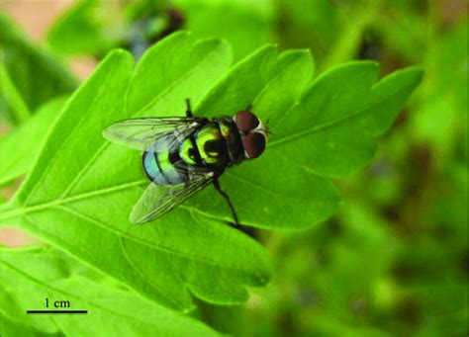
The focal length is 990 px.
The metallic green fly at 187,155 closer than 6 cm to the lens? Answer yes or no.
No
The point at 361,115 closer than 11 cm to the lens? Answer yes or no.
Yes
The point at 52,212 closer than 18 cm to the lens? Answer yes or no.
Yes
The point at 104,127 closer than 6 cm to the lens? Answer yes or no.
No
